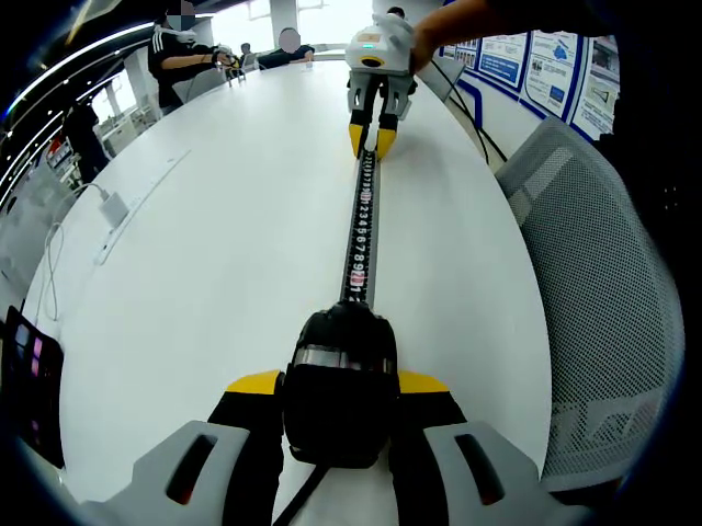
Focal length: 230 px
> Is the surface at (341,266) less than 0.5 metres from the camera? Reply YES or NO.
YES.
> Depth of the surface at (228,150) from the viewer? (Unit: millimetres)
346 millimetres.
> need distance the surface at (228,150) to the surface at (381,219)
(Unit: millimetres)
316 millimetres.
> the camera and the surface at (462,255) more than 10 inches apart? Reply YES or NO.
NO.
